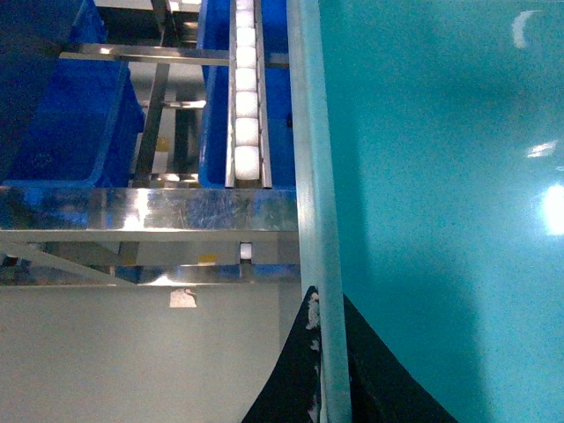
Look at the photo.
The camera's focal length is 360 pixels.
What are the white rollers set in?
The white rollers are set in a narrow metal rail.

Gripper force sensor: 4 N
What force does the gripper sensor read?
4 N

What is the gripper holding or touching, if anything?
Its black fingers appear to be gripping the pale rim of a smooth teal object.

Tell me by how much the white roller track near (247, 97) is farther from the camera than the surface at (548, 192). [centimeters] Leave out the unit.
22.1

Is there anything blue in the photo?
Yes, there is.

